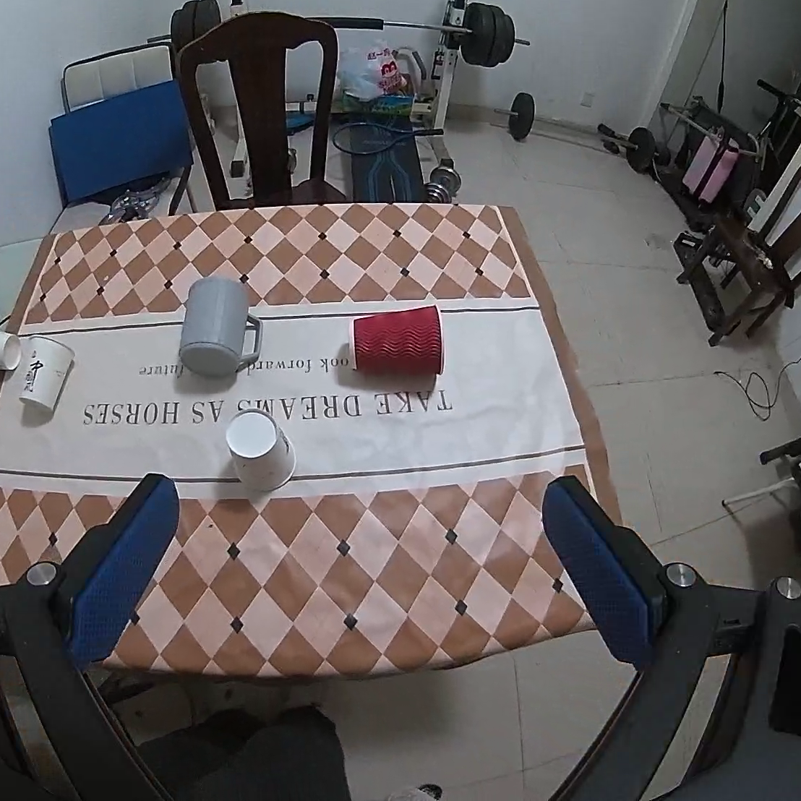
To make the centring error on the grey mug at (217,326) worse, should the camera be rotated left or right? Right.
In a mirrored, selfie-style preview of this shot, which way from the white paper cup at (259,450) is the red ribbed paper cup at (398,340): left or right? Left.
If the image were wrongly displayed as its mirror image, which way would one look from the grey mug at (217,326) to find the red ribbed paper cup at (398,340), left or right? Left.
